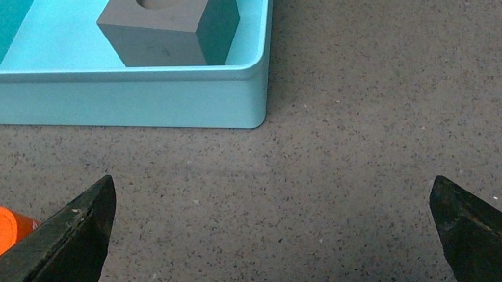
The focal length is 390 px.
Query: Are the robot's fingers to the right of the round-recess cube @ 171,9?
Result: Yes
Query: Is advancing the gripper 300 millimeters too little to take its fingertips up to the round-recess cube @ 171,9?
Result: No
